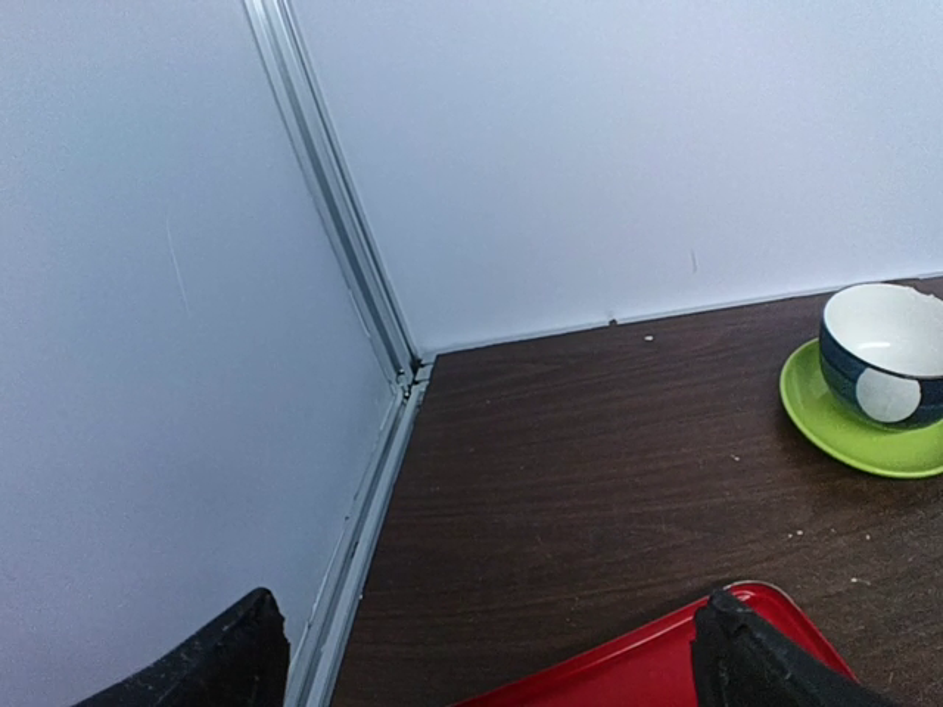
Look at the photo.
Input: Nearer to the end effector: the green saucer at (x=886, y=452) or the blue-white bowl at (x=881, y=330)? Answer in a sentence.
Output: Measured against the blue-white bowl and the green saucer, the gripper tips sit closer to the green saucer.
